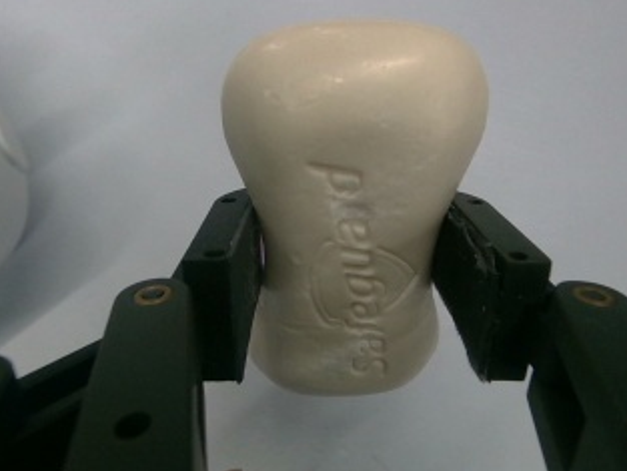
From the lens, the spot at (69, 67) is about 19 centimetres away.
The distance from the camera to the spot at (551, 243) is 19 centimetres.
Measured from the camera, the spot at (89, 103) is 19 centimetres away.
